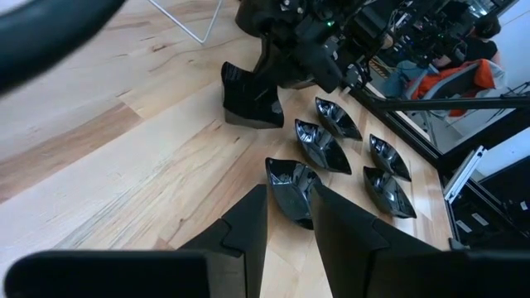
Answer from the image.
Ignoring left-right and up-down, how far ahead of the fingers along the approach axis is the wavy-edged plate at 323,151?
26.6 cm
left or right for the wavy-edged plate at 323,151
Right
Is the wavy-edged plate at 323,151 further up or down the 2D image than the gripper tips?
Up
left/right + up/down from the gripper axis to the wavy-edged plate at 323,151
Right: 7.0 cm, then down: 7.6 cm
